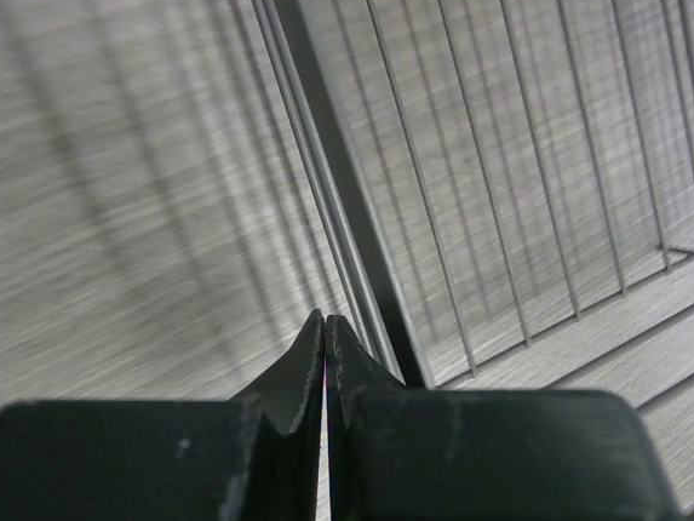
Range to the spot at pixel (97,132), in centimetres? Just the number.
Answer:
16.5
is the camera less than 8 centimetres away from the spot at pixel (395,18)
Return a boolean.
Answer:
false
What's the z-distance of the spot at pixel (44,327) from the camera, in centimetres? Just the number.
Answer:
16.2
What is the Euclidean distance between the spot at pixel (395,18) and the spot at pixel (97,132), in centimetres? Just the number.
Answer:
12.8
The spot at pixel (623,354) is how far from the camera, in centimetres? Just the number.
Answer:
26.3
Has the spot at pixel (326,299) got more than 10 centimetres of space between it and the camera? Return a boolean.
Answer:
true
